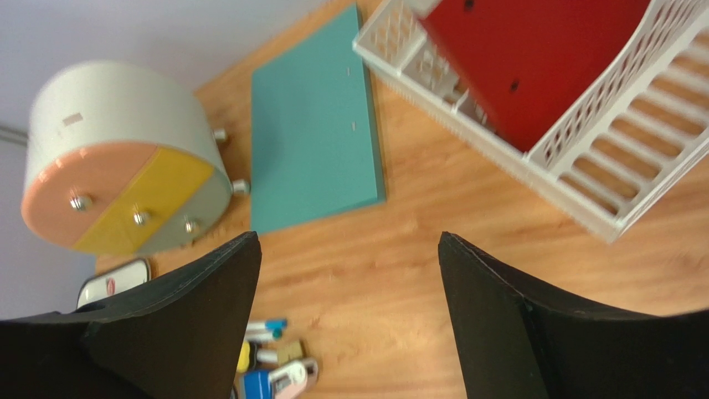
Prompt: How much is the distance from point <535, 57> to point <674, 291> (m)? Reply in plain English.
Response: The Euclidean distance from point <535, 57> to point <674, 291> measures 0.222m.

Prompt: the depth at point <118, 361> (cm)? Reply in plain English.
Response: The distance from the camera to point <118, 361> is 5.9cm.

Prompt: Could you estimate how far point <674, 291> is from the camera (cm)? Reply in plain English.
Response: The range from the camera to point <674, 291> is 28.9cm.

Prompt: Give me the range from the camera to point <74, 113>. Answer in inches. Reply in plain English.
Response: The range from the camera to point <74, 113> is 16.7in.

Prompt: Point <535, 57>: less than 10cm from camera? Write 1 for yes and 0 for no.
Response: 0

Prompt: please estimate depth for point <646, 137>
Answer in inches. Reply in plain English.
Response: From the viewpoint of this photo, point <646, 137> is 12.5in away.

